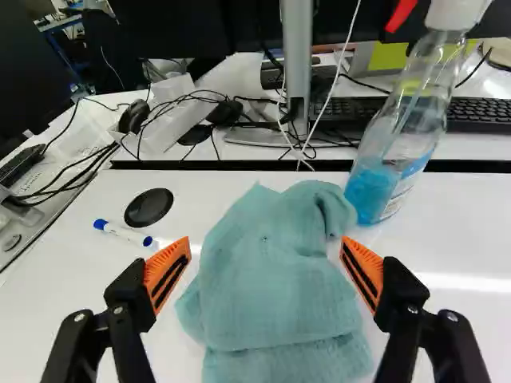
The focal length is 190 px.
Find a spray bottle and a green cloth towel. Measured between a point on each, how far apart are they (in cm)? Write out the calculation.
Spray bottle: at (403, 133), depth ~ 17.2 cm
Green cloth towel: at (270, 307), depth ~ 18.1 cm
Offset across the image ~ 20.3 cm
Depth offset = 18.1 - 17.2 = 0.9 cm
Distance = sqrt(offset across the image**2 + depth offset**2) = sqrt(20.3**2 + 0.9**2) = 20.3 cm
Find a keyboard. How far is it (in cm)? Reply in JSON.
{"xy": [471, 115], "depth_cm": 35.3}
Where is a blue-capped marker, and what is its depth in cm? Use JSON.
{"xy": [136, 237], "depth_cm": 28.7}
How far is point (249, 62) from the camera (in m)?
0.464
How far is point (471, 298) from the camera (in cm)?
19.8
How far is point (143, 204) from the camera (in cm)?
33.8
